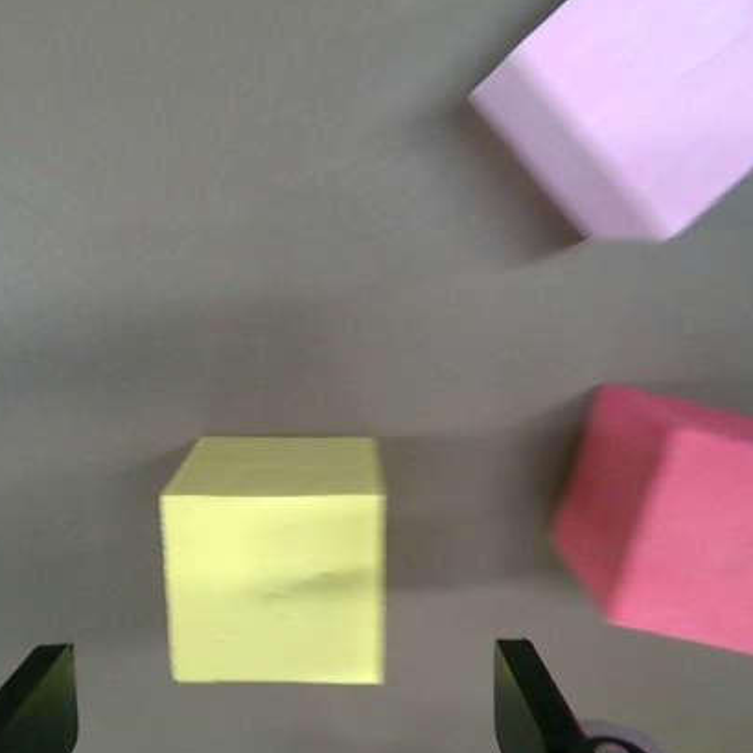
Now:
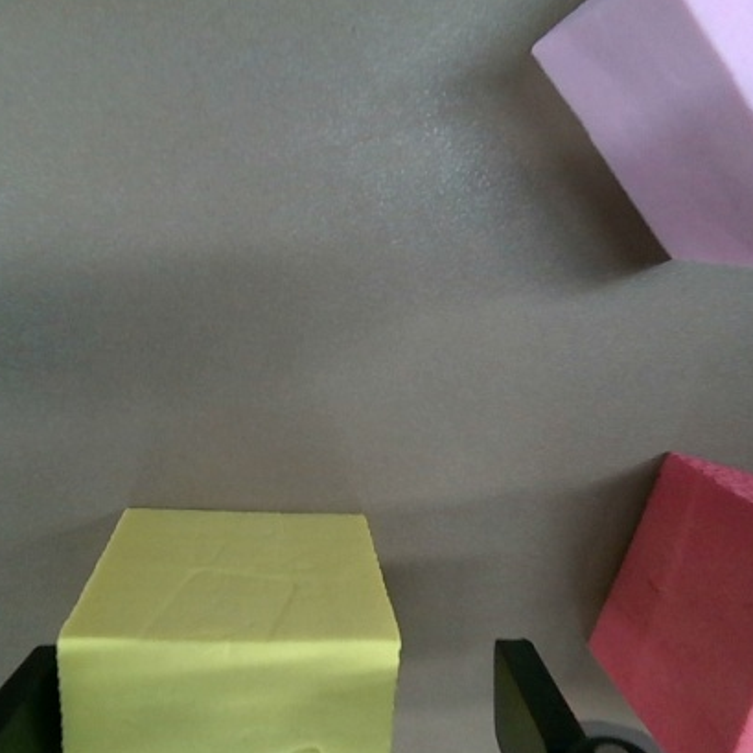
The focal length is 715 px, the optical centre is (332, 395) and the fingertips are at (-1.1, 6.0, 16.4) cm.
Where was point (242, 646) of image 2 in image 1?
[278, 499]
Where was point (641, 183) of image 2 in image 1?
[549, 184]
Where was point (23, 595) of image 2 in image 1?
[132, 503]
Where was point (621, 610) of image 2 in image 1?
[569, 503]
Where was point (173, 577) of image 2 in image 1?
[235, 469]
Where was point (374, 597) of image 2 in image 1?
[371, 475]
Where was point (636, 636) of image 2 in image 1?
[578, 519]
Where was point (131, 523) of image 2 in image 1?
[205, 443]
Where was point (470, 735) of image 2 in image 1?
[461, 608]
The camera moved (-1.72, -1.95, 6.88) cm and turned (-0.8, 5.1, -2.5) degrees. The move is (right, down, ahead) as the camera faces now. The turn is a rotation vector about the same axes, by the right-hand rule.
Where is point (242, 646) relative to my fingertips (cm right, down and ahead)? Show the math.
Same point in image 1: (278, 499)
Lens distortion: small
Without the rotation = (278, 499) rotated by (0.8, -5.1, 2.5) degrees = (209, 486)
Shift in y = 486 - 646 = -160 px
Pixels from centre = 486 - 395 = 91 px
Depth = (focal length * move down - pixels from centre * move ahead) / shift = (715 * (-1.95) - 91 * 6.88) / (-160) = (-1394.25 - 626.08) / (-160) = -2020.33 / (-160) = 12.6 cm
Right of the camera = (x - centre x) * depth / focal length = (242 - 332) * 12.6 / 715 = -1.6 cm
Down from the camera = (y - centre y) * depth / focal length = (646 - 395) * 12.6 / 715 = 4.4 cm
Offset = (right, down, depth) - fingertips = (-1.6, 4.4, 12.6) - (-1.1, 6.0, 16.4) = (-0.5, -1.6, -3.8) cm
Would the fingertips close on that exact spot? no
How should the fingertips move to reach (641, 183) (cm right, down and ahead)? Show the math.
Same point in image 1: (549, 184)
Lens distortion: small
Without the rotation = (549, 184) rotated by (0.8, -5.1, 2.5) degrees = (491, 186)
Shift in x = 491 - 641 = -150 px
Pixels from centre = 491 - 332 = 159 px
Depth = (focal length * move right - pixels from centre * move ahead) / shift = (715 * (-1.72) - 159 * 6.88) / (-150) = (-1229.8 - 1093.92) / (-150) = -2323.72 / (-150) = 15.5 cm
Right of the camera = (x - centre x) * depth / focal length = (641 - 332) * 15.5 / 715 = 6.7 cm
Down from the camera = (y - centre y) * depth / focal length = (183 - 395) * 15.5 / 715 = -4.6 cm
Offset = (right, down, depth) - fingertips = (6.7, -4.6, 15.5) - (-1.1, 6.0, 16.4) = (7.8, -10.6, -0.9) cm
Would the fingertips close on that exact spot? no
